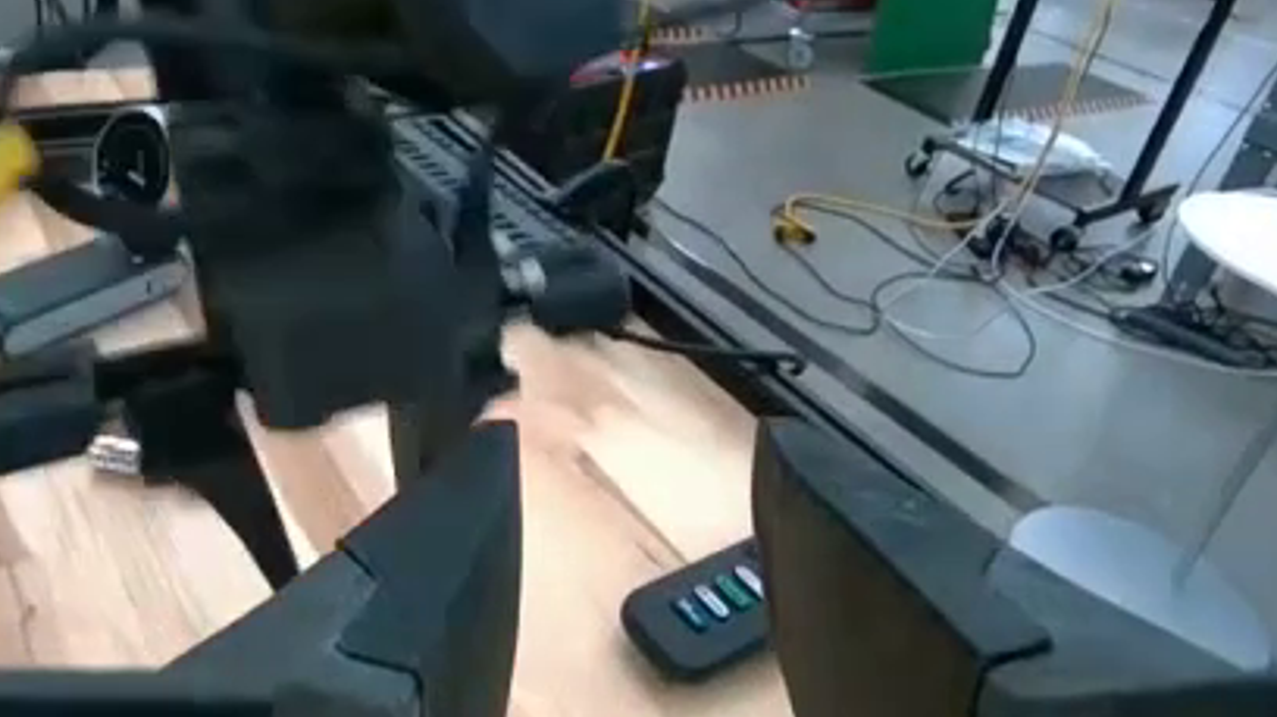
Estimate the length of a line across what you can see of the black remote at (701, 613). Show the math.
Actual span ≈ 3.7 cm
Endpoints: (682, 571), (726, 665)
Span in pixels = √((726 - 682)² + (665 - 571)²) = 104 px
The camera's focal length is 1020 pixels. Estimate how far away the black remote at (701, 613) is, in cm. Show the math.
Distance = focal length · actual span / span in pixels = 1020 · 3.7 / 104 = 36.3 cm
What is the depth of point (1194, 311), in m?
2.700
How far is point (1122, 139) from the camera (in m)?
3.410
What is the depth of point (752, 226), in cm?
280.4
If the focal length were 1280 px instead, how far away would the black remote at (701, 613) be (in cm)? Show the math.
Distance = focal length · actual span / span in pixels = 1280 · 3.7 / 104 = 45.5 cm
